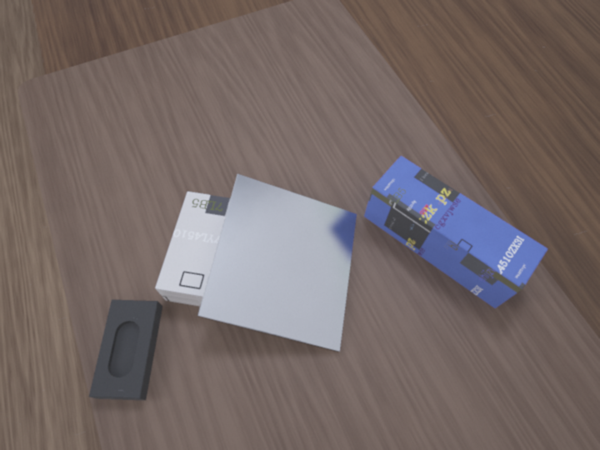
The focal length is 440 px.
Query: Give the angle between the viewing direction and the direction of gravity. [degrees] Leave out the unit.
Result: 27
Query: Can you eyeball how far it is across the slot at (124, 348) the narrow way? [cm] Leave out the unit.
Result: 2.0
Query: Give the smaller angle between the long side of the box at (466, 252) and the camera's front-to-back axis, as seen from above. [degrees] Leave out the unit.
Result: 51
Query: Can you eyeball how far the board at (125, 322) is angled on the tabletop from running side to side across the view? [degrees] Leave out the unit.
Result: 88
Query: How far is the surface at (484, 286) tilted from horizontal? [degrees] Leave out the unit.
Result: 90
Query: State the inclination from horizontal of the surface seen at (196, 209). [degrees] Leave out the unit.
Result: 0
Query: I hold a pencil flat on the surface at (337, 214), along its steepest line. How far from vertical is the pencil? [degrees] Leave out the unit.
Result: 70
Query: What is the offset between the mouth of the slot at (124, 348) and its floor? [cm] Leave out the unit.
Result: 0.5
